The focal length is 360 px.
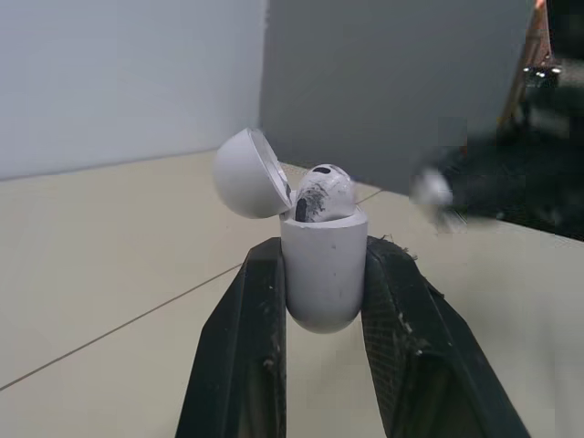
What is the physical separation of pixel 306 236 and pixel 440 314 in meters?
0.029

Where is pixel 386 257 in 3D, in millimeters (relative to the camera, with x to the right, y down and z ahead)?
(21, 8, 78)

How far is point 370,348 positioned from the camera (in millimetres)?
77

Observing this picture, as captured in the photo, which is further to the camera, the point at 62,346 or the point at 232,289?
the point at 62,346

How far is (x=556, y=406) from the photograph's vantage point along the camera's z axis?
0.218 metres

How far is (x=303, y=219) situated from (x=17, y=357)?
238 mm

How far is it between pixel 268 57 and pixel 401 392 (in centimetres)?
85.0

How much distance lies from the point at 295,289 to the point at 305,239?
0.013 meters

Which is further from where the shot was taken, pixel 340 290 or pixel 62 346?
pixel 62 346

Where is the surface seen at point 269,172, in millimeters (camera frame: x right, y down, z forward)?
(-5, -10, 77)

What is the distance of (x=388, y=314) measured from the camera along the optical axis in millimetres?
67

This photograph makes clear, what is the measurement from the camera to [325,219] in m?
0.077

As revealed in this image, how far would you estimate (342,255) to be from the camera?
0.075 metres

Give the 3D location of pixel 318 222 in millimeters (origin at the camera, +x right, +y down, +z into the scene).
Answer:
(6, 1, 77)

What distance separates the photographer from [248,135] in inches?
3.09

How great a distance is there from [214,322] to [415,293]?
3.8 centimetres

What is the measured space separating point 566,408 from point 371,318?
8.95 inches

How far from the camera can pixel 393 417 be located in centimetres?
6.6

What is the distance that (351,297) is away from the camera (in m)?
0.079

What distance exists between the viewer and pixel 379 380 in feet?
0.235

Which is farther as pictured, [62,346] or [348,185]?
[62,346]
